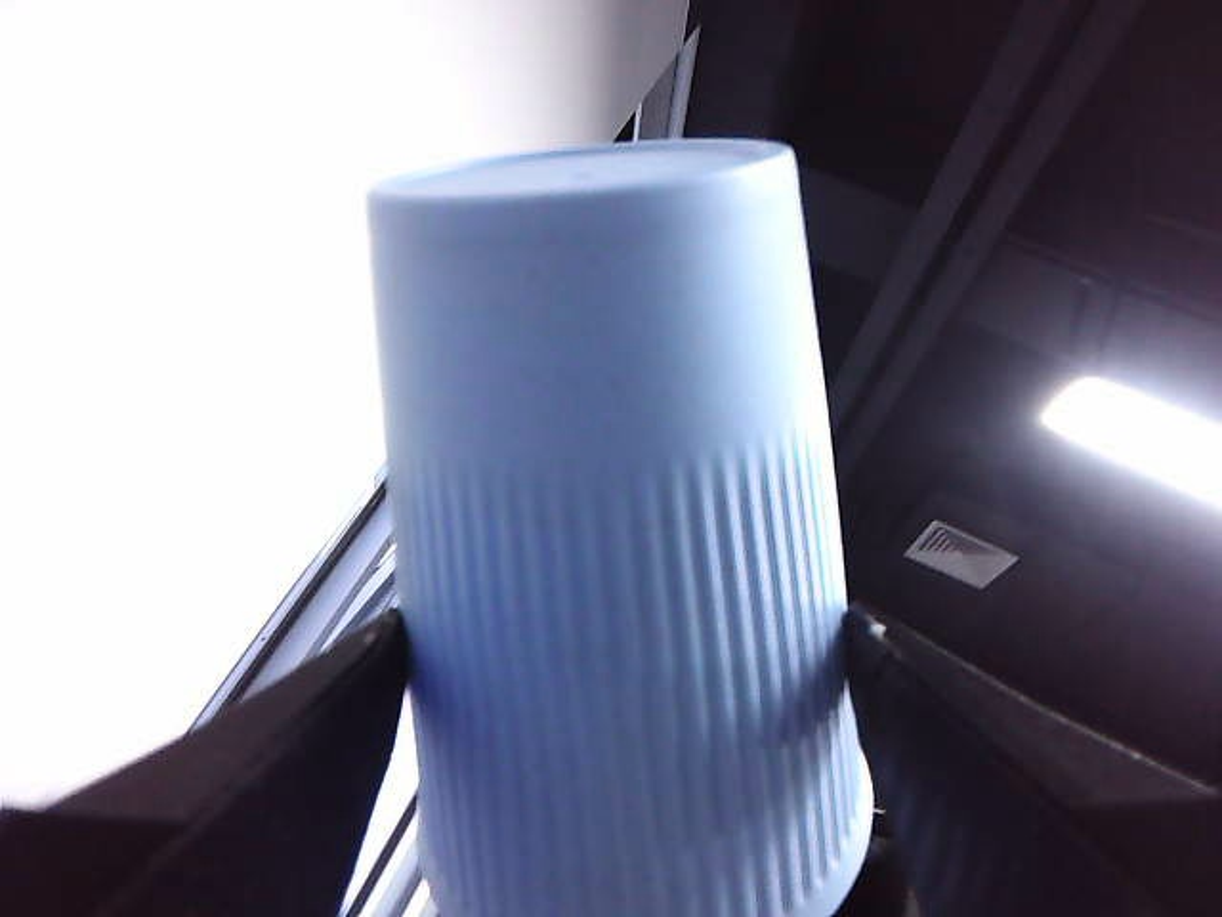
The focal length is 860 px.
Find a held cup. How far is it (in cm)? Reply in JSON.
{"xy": [602, 440], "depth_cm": 9.9}
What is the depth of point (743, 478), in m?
0.10
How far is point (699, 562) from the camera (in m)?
0.10
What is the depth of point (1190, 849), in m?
0.06
